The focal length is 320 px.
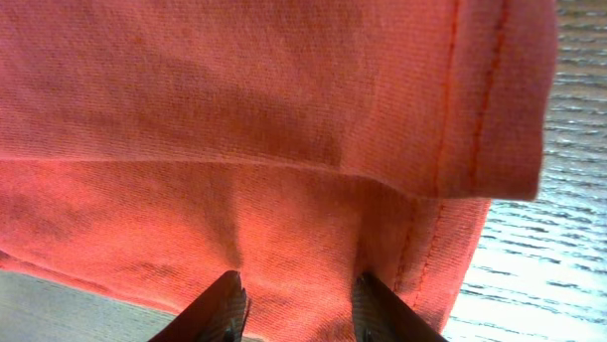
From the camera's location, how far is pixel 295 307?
106 millimetres

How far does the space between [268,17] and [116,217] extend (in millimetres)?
84

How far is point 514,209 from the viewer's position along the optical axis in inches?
3.08

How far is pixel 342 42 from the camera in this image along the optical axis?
0.236ft

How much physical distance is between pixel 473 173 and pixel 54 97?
0.385 feet

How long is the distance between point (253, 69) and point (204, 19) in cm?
1.7

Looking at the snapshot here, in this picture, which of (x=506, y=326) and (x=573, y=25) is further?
(x=506, y=326)

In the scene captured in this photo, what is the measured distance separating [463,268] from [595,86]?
0.164ft

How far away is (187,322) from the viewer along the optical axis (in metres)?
0.062

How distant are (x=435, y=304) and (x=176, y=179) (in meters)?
0.085

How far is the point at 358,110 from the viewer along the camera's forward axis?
0.077m

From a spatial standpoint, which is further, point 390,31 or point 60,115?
point 60,115

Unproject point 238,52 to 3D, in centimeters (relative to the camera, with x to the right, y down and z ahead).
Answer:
(-1.6, -2.9, 7.7)

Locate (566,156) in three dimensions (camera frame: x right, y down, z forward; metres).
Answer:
(0.057, -0.003, 0.071)

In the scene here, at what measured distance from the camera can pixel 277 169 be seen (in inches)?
3.53

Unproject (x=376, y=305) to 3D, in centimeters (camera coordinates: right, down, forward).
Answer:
(1.7, 3.1, 7.4)

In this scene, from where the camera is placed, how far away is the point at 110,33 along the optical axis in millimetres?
84

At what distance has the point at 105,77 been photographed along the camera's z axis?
0.088 m

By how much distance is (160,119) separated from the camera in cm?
8.8

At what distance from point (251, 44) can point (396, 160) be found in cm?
4.4

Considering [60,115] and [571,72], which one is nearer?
[571,72]
